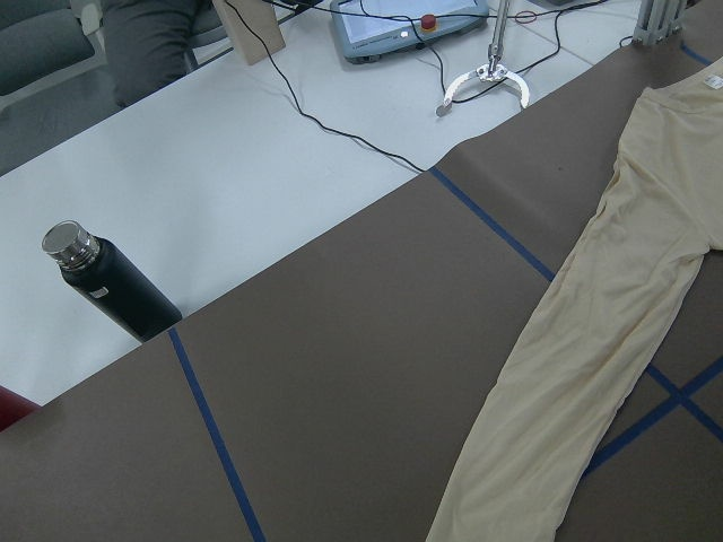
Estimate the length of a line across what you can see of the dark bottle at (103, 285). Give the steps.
Actual span ≈ 6.6 cm
Opposite edges: (89, 300), (128, 261)
Apparent span = sqrt((128 - 89)^2 + (300 - 261)^2) = 55 px
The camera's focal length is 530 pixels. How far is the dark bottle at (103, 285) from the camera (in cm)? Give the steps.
Depth = focal length * actual span / apparent span = 530 * 6.6 / 55 = 63.6 cm
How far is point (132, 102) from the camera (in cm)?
126.4
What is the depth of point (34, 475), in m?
0.586
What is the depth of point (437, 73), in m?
0.994
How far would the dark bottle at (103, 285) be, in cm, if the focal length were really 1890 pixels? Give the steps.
Depth = focal length * actual span / apparent span = 1890 * 6.6 / 55 = 226.8 cm
